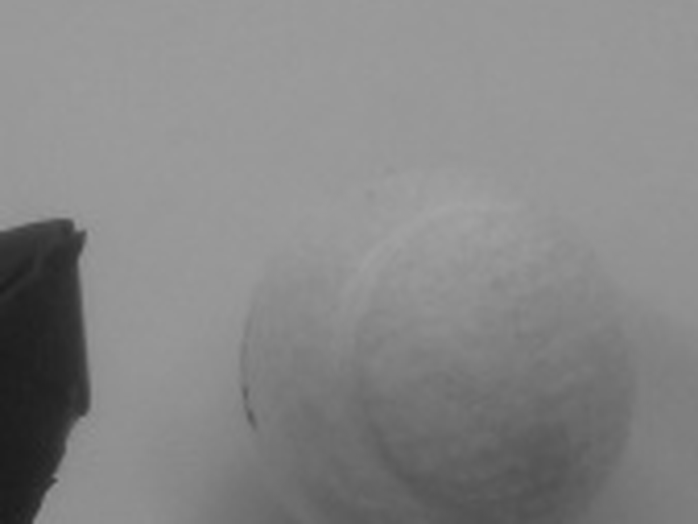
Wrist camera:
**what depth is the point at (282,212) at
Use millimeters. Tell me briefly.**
It's roughly 223 mm from the lens.

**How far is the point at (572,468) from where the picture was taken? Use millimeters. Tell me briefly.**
131 mm from the camera.

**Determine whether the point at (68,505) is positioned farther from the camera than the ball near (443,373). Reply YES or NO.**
YES

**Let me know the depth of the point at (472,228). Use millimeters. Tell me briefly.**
133 mm or so.

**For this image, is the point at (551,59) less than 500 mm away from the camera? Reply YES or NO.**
YES

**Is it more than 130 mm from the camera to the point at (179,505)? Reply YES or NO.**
YES

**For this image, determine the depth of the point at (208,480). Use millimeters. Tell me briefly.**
Depth: 179 mm.

